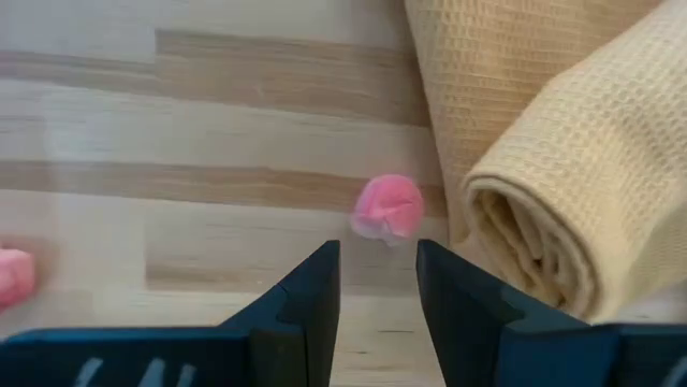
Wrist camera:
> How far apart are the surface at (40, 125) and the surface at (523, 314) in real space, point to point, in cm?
18.7 centimeters
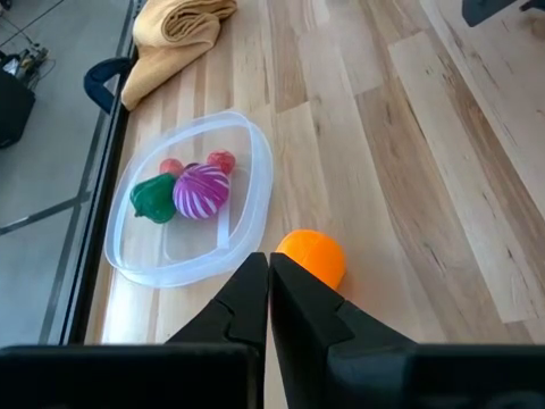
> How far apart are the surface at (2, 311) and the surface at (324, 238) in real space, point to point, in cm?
232.2 centimeters
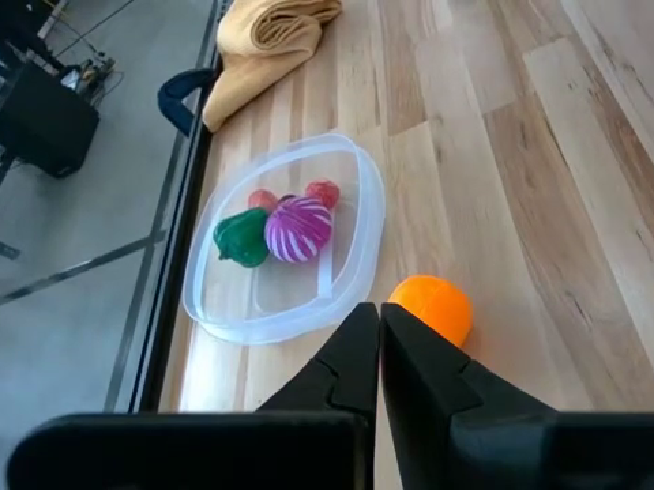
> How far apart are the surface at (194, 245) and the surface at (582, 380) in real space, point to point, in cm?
35.5 centimeters
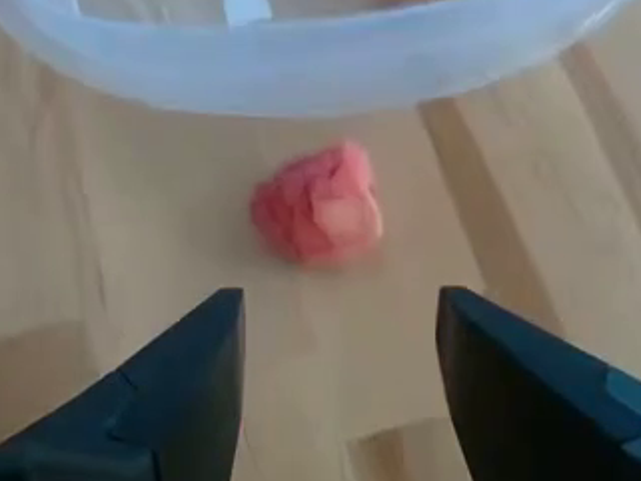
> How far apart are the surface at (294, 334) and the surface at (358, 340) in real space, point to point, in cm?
1.5 centimeters
